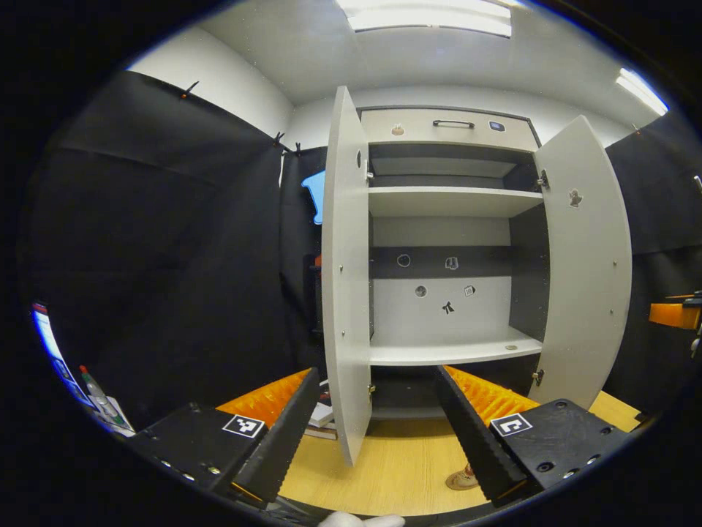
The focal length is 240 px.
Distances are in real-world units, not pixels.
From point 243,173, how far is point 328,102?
129.1 cm

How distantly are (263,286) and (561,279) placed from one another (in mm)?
1072

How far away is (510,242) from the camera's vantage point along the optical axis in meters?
0.67

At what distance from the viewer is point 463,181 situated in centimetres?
69.3

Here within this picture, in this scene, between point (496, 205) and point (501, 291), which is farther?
point (501, 291)

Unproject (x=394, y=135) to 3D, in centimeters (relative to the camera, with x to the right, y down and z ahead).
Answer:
(9.4, -35.6, 49.5)

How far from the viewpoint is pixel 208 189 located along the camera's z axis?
717 millimetres

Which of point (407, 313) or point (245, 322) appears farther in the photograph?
point (245, 322)

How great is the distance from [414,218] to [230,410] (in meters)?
0.74

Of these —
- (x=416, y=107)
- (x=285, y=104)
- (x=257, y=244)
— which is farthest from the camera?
(x=285, y=104)

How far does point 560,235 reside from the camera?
0.37 m

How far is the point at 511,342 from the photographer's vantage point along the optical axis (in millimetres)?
511

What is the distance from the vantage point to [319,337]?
1124 millimetres

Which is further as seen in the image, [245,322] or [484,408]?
[245,322]

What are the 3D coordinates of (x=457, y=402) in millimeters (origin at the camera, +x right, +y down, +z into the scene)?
(53, 84, 95)

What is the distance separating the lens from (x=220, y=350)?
29.25 inches

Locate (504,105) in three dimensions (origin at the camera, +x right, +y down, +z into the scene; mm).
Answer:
(1180, -1512, 1181)

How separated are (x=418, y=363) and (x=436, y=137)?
2.029 feet

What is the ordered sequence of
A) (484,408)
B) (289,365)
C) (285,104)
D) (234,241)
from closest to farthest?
(484,408), (234,241), (289,365), (285,104)

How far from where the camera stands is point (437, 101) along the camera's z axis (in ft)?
4.36

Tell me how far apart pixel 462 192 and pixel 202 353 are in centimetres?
98.2

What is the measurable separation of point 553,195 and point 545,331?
394 millimetres

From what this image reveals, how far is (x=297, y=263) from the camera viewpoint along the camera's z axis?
3.695ft
